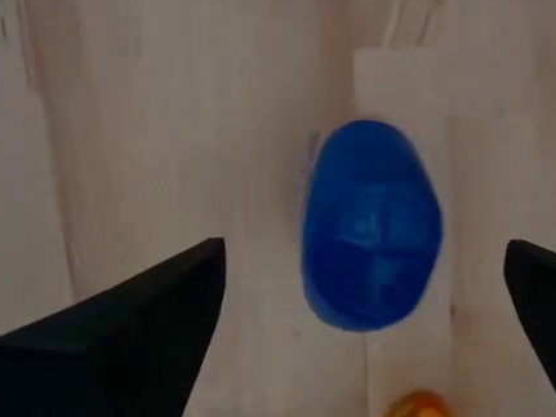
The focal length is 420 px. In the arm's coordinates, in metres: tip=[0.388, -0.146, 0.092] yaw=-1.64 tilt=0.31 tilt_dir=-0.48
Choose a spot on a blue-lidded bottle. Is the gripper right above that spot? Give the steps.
Blue-lidded bottle: pixel (372, 225)
Where the gripper would land: (373, 259)
Error right in the image: about -0.001 m
Error up in the image: about 0.009 m
Image right, in the arm's axes = (cos(yaw), sin(yaw)) = (cos(-1.64), sin(-1.64)) = (-0.069, -0.998)
Image up, in the arm's axes = (-sin(yaw), cos(yaw)) = (0.998, -0.069)
Move = error right * image right + error up * image up = -0.001 * (-0.069, -0.998) + 0.009 * (0.998, -0.069) = (0.009, 0.000) m
Target = tip + move = (0.388, -0.146) + (0.009, 0.000) = (0.397, -0.146) m
Length of the move = sqrt(0.009^2 + 0.000^2) = 0.009 m
Lined up (within 0.02 m)? 0.009 < 0.02, so yes
